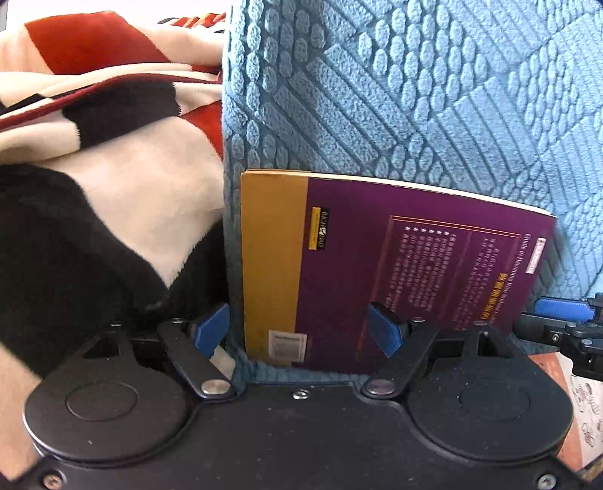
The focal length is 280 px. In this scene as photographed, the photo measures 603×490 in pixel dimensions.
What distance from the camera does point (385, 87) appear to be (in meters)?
0.136

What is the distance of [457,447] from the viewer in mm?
38

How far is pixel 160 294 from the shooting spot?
13.7cm

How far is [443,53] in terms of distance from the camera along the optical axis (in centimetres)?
11.8

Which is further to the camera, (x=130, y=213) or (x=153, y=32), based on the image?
(x=153, y=32)

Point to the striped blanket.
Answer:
(94, 189)

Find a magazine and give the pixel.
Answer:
(577, 406)

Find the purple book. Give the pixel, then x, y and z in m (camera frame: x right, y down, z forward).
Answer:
(407,279), at (0.068, 0.024, 0.174)

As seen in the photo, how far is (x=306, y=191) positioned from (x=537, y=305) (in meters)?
0.233

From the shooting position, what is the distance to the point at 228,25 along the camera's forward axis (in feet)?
0.393

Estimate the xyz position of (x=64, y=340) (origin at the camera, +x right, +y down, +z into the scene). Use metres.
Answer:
(-0.100, 0.042, 0.084)

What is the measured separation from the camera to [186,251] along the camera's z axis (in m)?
0.161

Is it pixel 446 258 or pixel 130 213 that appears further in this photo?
pixel 446 258

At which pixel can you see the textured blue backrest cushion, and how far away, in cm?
(415, 93), 13.4 cm

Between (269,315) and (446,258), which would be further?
(269,315)

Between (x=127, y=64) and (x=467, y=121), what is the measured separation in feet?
0.919

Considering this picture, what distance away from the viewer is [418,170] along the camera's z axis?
0.160 metres

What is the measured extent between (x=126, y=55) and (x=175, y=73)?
60mm

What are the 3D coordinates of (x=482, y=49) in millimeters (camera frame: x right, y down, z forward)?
(105, -110, 111)

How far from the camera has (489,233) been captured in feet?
0.501

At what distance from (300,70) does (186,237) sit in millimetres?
117
